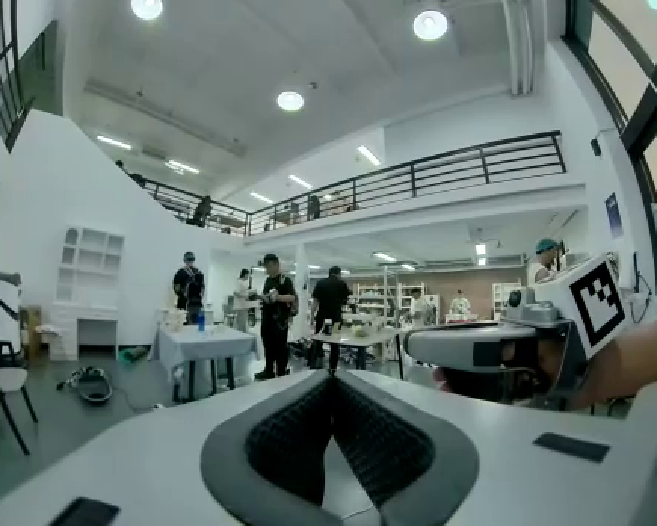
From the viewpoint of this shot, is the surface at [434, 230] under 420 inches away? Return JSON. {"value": true}
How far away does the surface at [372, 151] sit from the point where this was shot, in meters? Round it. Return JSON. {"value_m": 7.36}
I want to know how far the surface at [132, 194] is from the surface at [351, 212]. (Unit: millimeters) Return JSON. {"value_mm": 4668}
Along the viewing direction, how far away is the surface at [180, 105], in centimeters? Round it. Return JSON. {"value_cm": 532}
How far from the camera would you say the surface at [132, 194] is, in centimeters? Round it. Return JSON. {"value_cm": 360}
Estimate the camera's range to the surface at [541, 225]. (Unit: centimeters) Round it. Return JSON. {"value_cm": 427}
